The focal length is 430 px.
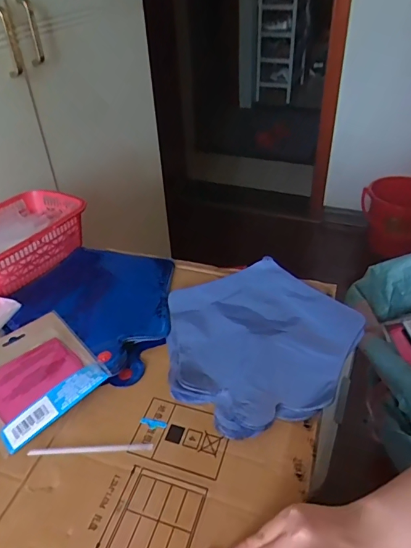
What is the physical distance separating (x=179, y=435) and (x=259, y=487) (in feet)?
0.296

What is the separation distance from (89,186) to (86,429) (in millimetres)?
1055

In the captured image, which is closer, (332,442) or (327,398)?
(327,398)

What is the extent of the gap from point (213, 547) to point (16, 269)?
1.423 feet

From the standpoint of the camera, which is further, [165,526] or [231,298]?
[231,298]

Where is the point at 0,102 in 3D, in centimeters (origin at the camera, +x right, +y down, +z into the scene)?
(-35.7, -29.9, 74.2)

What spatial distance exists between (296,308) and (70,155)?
967 millimetres

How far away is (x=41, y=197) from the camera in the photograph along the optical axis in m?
0.731

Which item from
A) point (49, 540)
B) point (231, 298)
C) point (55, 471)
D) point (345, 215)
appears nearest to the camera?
point (49, 540)

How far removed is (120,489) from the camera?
1.255ft

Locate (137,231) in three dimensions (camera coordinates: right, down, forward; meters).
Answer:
(-0.243, -0.152, 1.528)

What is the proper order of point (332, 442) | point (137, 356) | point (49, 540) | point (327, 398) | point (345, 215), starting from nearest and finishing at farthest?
1. point (49, 540)
2. point (327, 398)
3. point (137, 356)
4. point (332, 442)
5. point (345, 215)

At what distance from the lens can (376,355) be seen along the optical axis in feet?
2.036

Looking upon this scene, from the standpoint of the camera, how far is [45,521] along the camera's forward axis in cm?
36.4

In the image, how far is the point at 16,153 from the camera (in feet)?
2.652

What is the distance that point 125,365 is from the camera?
49.5 centimetres

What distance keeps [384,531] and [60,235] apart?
54.5 centimetres

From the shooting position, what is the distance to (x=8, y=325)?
0.560 meters

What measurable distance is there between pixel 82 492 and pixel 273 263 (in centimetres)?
38.7

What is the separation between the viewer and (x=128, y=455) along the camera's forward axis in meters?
0.406

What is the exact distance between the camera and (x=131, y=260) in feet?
2.206

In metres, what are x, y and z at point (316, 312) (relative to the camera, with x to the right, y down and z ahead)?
(0.146, 0.051, 0.557)

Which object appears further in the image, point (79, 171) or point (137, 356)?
point (79, 171)
